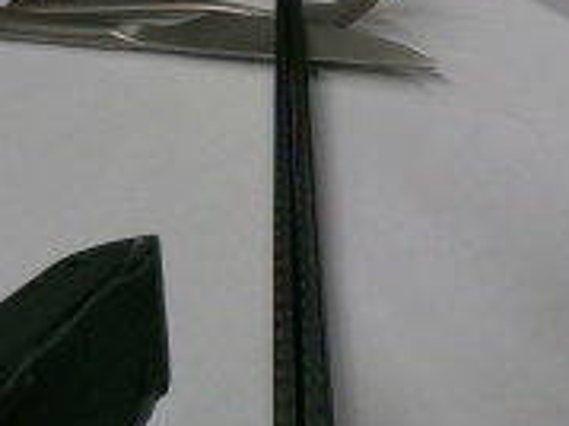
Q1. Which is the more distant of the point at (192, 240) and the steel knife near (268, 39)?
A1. steel knife near (268, 39)

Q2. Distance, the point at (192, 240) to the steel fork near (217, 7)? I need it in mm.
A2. 108

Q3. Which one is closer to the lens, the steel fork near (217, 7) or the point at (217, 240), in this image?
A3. point at (217, 240)

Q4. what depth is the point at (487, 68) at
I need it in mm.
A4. 209

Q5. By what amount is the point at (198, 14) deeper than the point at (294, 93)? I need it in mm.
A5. 53

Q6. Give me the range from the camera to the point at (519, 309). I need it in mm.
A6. 151

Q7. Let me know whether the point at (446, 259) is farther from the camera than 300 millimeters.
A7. no

